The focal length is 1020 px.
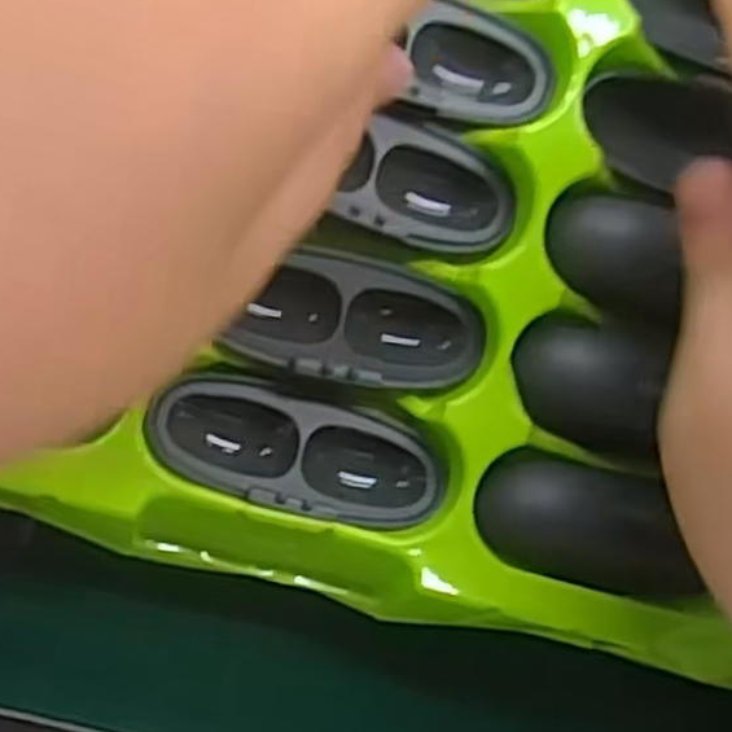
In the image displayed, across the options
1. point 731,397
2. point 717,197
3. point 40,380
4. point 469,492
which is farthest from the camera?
point 469,492

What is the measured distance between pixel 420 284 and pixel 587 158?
46 millimetres

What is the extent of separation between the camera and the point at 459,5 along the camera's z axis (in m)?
0.234

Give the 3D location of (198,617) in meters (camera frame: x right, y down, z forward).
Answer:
(-0.049, 0.073, 0.294)

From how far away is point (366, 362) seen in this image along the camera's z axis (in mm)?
226

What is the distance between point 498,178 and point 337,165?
8.0 centimetres

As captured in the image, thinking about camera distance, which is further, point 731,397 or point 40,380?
point 731,397

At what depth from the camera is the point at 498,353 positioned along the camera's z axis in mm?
230

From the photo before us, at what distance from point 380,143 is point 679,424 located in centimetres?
9.2

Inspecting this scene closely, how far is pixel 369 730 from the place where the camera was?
0.295 meters

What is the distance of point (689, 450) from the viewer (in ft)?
0.604

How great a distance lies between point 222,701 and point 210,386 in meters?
0.116

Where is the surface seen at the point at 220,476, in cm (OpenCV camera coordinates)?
(-3.2, 2.4, 21.9)

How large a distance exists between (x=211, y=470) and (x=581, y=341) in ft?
0.307

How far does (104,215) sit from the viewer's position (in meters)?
0.118

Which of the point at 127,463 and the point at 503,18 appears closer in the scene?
the point at 127,463

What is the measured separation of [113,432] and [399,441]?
0.217ft

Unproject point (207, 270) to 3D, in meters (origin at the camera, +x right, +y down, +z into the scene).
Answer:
(-0.021, -0.013, 0.133)

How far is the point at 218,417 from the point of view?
0.224 metres

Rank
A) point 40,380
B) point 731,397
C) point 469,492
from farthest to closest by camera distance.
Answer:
point 469,492, point 731,397, point 40,380

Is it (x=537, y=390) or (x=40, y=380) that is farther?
(x=537, y=390)

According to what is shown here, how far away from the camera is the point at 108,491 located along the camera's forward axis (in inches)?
8.28

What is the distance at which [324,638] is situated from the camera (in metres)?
0.296
